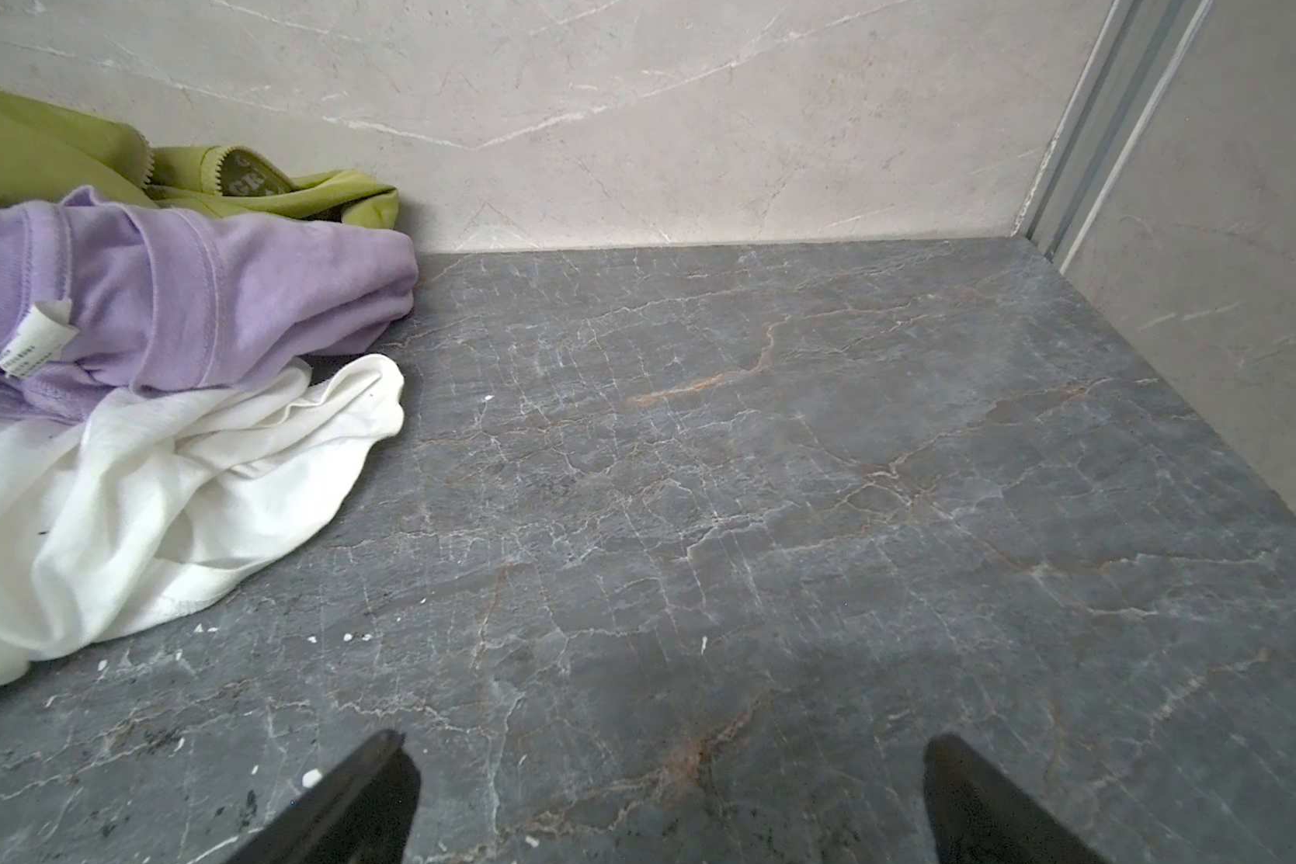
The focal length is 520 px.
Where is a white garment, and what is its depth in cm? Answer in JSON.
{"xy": [117, 517], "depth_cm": 19.6}
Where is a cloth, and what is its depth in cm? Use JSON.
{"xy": [199, 300], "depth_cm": 22.4}
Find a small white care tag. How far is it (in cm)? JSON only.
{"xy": [50, 335], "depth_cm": 18.8}
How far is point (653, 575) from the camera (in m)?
0.217
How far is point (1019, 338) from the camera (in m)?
0.315
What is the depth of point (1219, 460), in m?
0.247
